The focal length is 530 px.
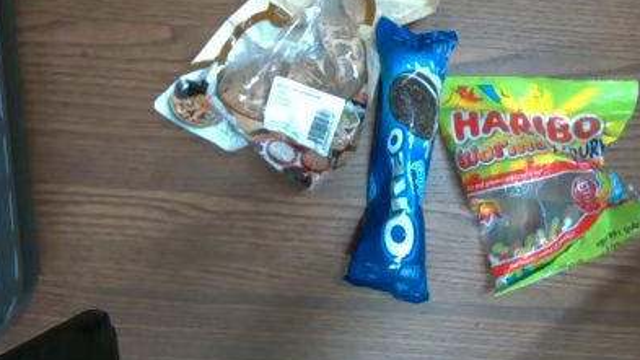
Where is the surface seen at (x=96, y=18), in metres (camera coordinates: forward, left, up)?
(0.412, 0.166, 0.121)

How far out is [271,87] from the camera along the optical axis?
35.5 centimetres

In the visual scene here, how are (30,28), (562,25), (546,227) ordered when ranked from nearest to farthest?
(546,227), (562,25), (30,28)

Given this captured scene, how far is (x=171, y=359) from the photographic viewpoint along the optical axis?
406 millimetres

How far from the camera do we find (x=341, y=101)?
0.356 m

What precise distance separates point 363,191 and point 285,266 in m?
0.080

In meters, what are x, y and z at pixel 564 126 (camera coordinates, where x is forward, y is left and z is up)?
(0.368, -0.179, 0.039)

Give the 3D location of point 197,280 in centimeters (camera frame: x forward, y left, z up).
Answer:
(40.6, 8.8, -7.4)

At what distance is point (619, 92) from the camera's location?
378mm

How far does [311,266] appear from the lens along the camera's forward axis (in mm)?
400

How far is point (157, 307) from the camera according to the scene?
407mm

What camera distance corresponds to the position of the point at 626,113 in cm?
37.5

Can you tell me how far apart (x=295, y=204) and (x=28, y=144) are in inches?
7.91

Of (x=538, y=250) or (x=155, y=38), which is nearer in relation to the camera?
(x=538, y=250)

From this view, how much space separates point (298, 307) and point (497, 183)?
0.563ft

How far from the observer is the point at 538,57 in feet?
1.279

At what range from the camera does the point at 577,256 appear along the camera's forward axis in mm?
373

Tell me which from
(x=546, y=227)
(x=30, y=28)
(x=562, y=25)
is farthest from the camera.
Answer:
(x=30, y=28)

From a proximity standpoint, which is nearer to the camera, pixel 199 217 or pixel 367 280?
pixel 367 280

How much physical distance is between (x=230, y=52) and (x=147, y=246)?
15.4 cm

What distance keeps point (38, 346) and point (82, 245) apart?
1.155 ft

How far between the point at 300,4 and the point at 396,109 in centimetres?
10.2

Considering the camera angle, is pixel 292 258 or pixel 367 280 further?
pixel 292 258
